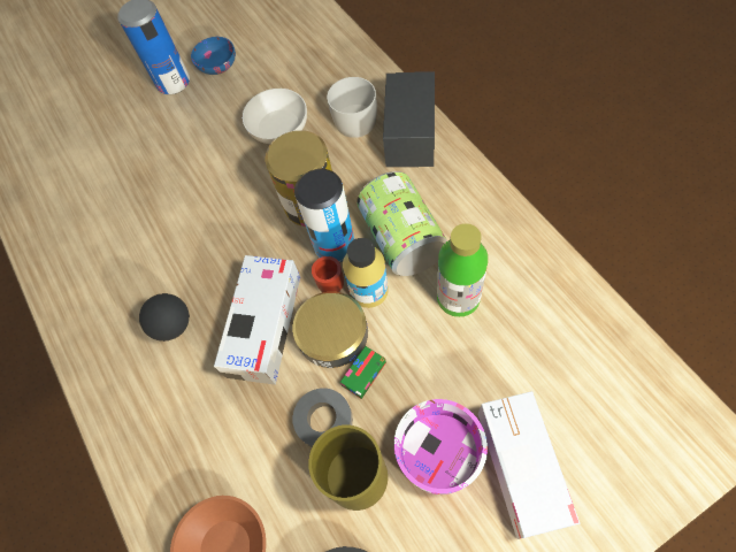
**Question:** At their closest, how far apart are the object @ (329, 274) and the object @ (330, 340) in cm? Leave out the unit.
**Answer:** 0.9

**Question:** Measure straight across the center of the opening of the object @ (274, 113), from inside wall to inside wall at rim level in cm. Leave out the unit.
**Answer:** 8.8

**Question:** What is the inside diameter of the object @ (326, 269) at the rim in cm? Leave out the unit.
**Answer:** 2.7

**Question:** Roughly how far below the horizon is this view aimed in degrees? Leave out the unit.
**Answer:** 63

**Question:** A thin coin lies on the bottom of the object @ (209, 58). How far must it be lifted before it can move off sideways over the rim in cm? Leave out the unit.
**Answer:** 2.0

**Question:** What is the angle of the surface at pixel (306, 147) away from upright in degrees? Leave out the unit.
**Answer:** 90

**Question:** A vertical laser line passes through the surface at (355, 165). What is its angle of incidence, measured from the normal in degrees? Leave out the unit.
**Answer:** 0

